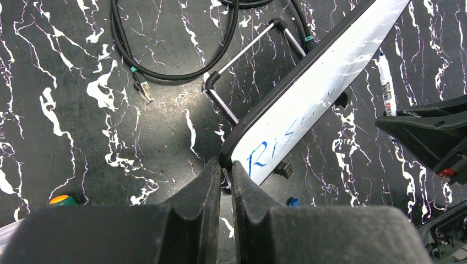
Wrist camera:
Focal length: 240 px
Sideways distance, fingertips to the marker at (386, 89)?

17.7 centimetres right

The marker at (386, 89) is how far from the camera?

26.1 centimetres

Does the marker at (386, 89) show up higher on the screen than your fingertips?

yes

